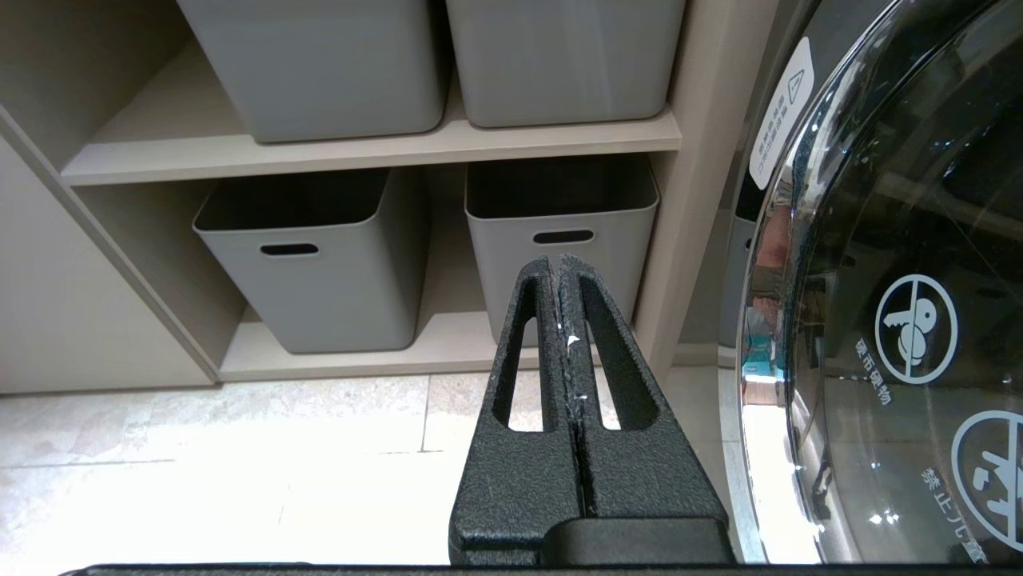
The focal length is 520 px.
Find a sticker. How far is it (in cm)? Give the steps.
Position in the image: (794, 89)
Edge pixels: (752, 177), (811, 54)
Span in the image = sqrt((811 - 752)**2 + (177 - 54)**2) = 136 px
True span ~ 8.7 cm
Distance from the camera = focal length * true span / span in the image = 520 * 8.7 / 136 = 33.3 cm
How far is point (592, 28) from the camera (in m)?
0.502
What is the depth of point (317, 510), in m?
0.744
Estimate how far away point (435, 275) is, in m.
0.987
